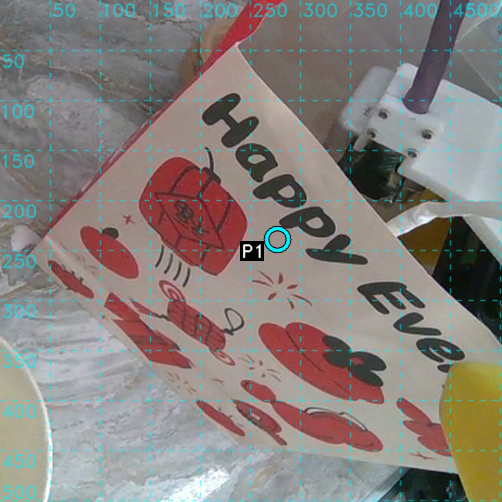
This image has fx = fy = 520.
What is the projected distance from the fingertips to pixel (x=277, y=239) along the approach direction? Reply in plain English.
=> It's 83 mm.
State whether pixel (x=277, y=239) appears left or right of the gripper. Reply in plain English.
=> That's right.
